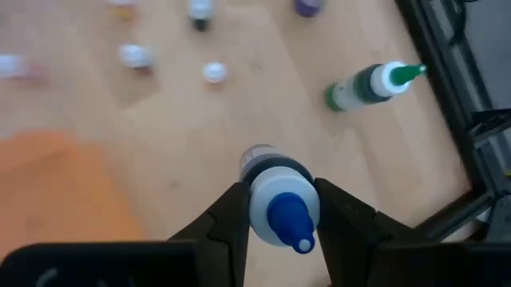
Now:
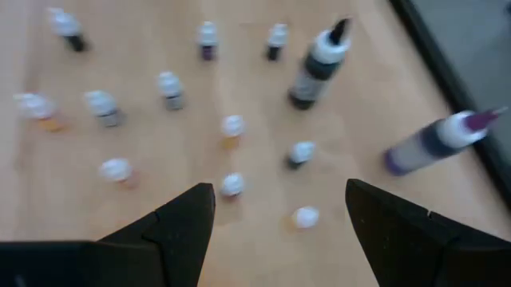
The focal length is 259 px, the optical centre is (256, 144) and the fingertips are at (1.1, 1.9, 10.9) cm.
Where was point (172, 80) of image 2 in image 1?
out of view
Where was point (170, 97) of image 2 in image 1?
out of view
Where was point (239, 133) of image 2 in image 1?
[133, 0]
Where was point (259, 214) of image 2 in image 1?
[174, 80]
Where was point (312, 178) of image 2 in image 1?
[224, 36]
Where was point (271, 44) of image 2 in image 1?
out of view
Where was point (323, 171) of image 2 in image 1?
[234, 26]
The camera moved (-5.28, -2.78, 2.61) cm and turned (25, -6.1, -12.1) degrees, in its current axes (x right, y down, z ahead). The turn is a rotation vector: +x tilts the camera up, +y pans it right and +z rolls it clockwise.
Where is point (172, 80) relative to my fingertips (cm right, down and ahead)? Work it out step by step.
In image 1: out of view, so can't triangulate
Depth ≈ 25.7 cm
Right of the camera ≈ -8.5 cm
Down from the camera ≈ -6.5 cm
Offset = (right, down, depth) − fingertips = (-8.5, -6.5, 25.7) − (1.1, 1.9, 10.9) = (-9.6, -8.4, 14.8) cm
Between the fingers? no
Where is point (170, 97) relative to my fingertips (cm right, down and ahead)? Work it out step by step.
In image 1: out of view, so can't triangulate
Depth ≈ 26.7 cm
Right of the camera = (x − centre x) × depth ÷ focal length = (170 − 256) × 26.7 ÷ 259 = -8.9 cm
Down from the camera = (y − centre y) × depth ÷ focal length = (97 − 144) × 26.7 ÷ 259 = -4.8 cm
Offset = (right, down, depth) − fingertips = (-8.9, -4.8, 26.7) − (1.1, 1.9, 10.9) = (-10.0, -6.7, 15.8) cm
Between the fingers? no
